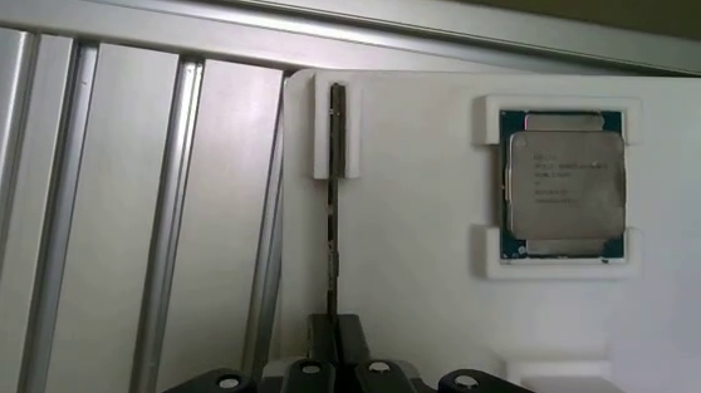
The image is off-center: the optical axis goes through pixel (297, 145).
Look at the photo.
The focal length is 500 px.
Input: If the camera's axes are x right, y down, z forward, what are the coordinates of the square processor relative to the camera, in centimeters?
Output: (9.3, 0.5, 17.2)
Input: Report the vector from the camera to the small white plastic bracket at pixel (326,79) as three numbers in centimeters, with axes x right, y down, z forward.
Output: (1.0, -2.3, 17.4)
